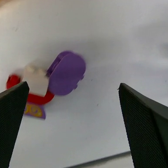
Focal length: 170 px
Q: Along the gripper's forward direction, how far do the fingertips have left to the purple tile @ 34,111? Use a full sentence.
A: For the fingertips to be even with the purple tile @ 34,111, the arm must advance 14 millimeters.
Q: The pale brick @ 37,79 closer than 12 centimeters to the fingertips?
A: yes
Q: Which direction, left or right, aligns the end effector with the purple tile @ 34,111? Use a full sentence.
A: Relative to the end effector, the purple tile @ 34,111 falls on the left.
